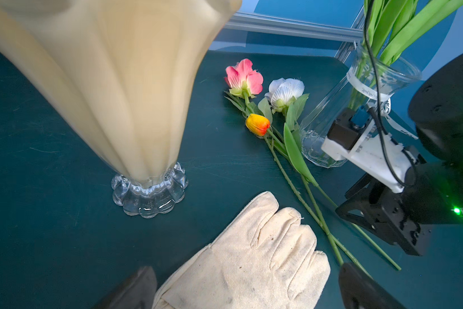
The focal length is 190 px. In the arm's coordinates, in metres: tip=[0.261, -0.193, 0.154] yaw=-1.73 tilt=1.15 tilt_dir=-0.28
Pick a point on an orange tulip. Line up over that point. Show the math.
Orange tulip: pixel (258, 123)
Where the gripper would land: (214, 292)
Error right in the picture ~ 0.051 m
Error up in the picture ~ 0.232 m
Picture right, in the arm's axes = (cos(yaw), sin(yaw)) = (cos(-1.73), sin(-1.73)) = (-0.159, -0.987)
Picture up, in the arm's axes = (-sin(yaw), cos(yaw)) = (0.987, -0.159)
Move = error right * picture right + error up * picture up = 0.051 * (-0.159, -0.987) + 0.232 * (0.987, -0.159) = (0.221, -0.087) m
Target = tip + move = (0.261, -0.193) + (0.221, -0.087) = (0.482, -0.280) m
Distance to move = sqrt(0.221**2 + (-0.087)**2) = 0.238 m
Lined up already (within 0.02 m)? 0.238 >= 0.02, so no
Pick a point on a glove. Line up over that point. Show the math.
Glove: pixel (260, 272)
Where the gripper would land: (214, 292)
Error right in the picture ~ 0.053 m
Error up in the picture ~ 0.020 m
Picture right, in the arm's axes = (cos(yaw), sin(yaw)) = (cos(-1.73), sin(-1.73)) = (-0.159, -0.987)
Picture up, in the arm's axes = (-sin(yaw), cos(yaw)) = (0.987, -0.159)
Move = error right * picture right + error up * picture up = 0.053 * (-0.159, -0.987) + 0.020 * (0.987, -0.159) = (0.011, -0.055) m
Target = tip + move = (0.261, -0.193) + (0.011, -0.055) = (0.272, -0.248) m
Distance to move = sqrt(0.011**2 + (-0.055)**2) = 0.056 m
Lined up already (within 0.02 m)? 0.056 >= 0.02, so no
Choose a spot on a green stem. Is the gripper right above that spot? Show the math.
Green stem: pixel (306, 186)
Where the gripper would land: (214, 292)
Error right in the picture ~ 0.139 m
Error up in the picture ~ 0.140 m
Picture right, in the arm's axes = (cos(yaw), sin(yaw)) = (cos(-1.73), sin(-1.73)) = (-0.159, -0.987)
Picture up, in the arm's axes = (-sin(yaw), cos(yaw)) = (0.987, -0.159)
Move = error right * picture right + error up * picture up = 0.139 * (-0.159, -0.987) + 0.140 * (0.987, -0.159) = (0.116, -0.159) m
Target = tip + move = (0.261, -0.193) + (0.116, -0.159) = (0.377, -0.352) m
Distance to move = sqrt(0.116**2 + (-0.159)**2) = 0.197 m
Lined up (within 0.02 m)? 0.197 >= 0.02, so no
